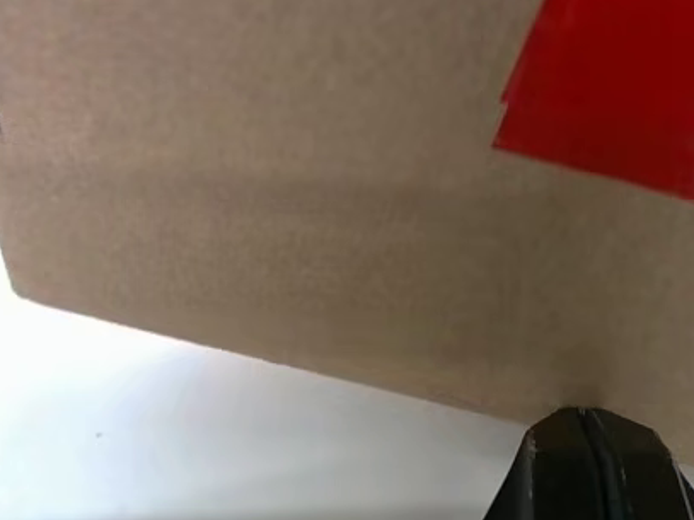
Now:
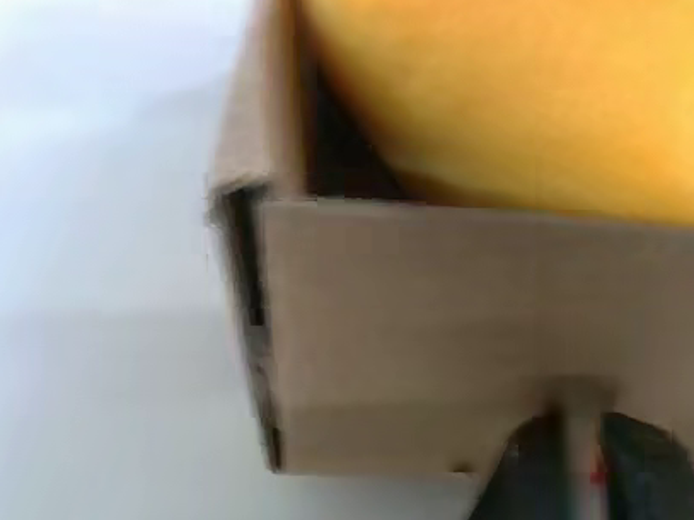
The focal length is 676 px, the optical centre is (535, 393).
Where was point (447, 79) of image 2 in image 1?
out of view
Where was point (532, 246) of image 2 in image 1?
moved
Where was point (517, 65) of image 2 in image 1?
out of view
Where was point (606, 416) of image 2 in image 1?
on the gripper
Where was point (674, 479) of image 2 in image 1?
on the gripper
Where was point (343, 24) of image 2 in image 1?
out of view
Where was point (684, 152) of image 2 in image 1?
out of view
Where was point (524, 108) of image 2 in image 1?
out of view
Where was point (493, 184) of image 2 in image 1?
out of view
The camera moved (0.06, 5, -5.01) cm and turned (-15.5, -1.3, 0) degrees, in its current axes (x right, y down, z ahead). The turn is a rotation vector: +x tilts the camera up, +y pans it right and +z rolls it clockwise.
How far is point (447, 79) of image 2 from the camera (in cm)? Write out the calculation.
In image 1: out of view, so can't triangulate
Depth ≈ 7.7 cm
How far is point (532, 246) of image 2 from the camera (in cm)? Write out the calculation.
In image 1: it moved, so can't triangulate
Depth ≈ 6.9 cm
